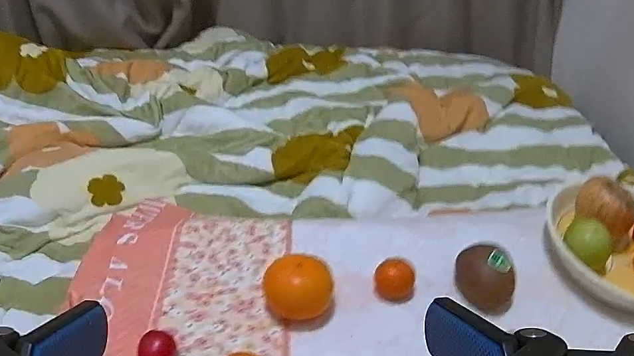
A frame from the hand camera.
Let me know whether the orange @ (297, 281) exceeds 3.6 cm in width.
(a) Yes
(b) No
(a)
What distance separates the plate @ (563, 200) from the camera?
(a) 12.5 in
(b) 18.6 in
(b)
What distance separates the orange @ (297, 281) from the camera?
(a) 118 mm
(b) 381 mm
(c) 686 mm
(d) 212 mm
(b)
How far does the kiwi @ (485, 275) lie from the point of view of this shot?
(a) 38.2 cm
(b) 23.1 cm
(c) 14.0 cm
(a)
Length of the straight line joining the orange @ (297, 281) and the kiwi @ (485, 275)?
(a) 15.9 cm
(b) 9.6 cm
(a)
